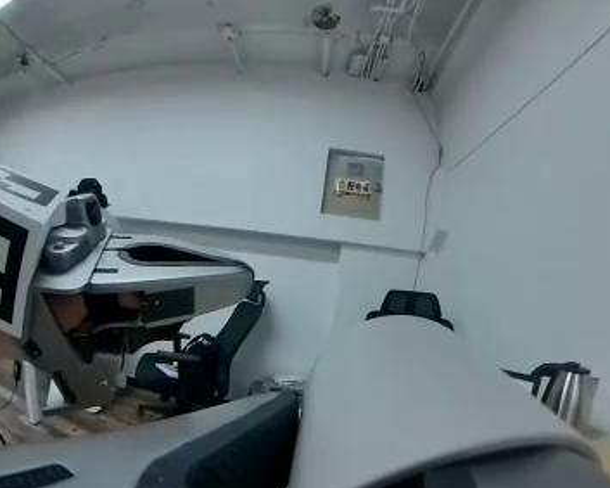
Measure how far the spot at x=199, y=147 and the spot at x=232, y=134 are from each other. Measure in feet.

about 1.0 ft

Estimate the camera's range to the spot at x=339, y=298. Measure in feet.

about 6.2 ft

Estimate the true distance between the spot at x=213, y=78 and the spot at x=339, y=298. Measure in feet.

about 7.4 ft

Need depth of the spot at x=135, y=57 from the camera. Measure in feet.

about 6.7 ft

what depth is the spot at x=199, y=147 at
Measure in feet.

about 6.8 ft

